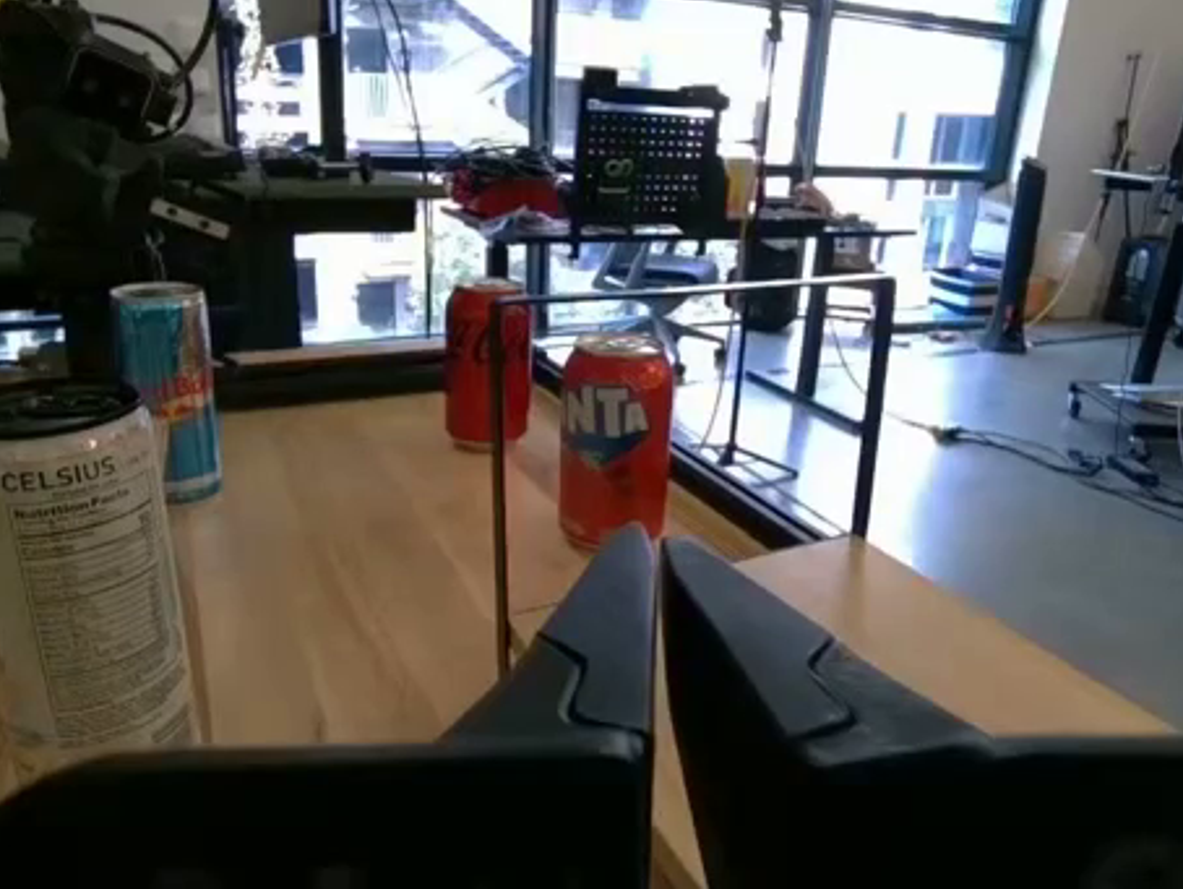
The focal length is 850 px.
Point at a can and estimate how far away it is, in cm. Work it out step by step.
Position in the image: (621, 381)
Edges: (564, 438), (668, 442)
Span in the image = √((668 − 564)² + (442 − 438)²) = 104 px
Real span ≈ 6.0 cm
Depth = focal length × real span ÷ span in the image = 850 × 6.0 ÷ 104 = 49.0 cm
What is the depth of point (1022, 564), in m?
2.33
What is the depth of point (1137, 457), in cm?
311.6
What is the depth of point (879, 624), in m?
0.37
